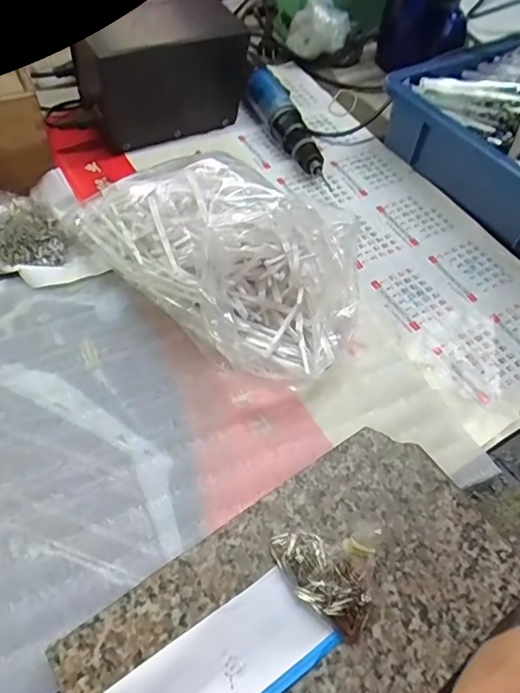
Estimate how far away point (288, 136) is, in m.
0.537
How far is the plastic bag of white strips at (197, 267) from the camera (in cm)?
39.8
